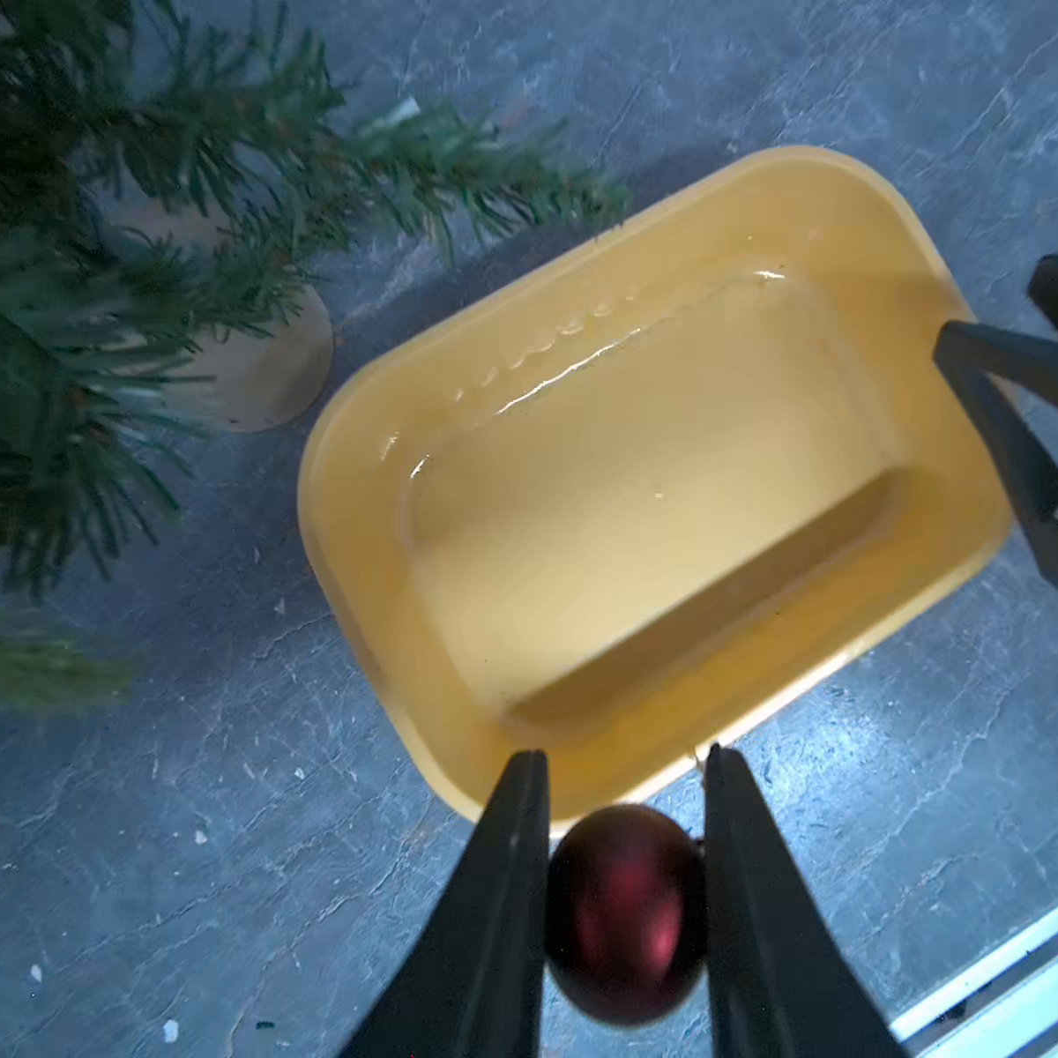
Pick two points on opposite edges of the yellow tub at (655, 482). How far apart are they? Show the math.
Actual span ≈ 16.9 cm
Opposite edges: (544, 267), (783, 704)
Span in pixels = √((783 − 544)² + (704 − 267)²) = 498 px
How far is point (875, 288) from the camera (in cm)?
25.8
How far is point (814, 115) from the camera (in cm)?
30.2
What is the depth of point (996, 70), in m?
0.313
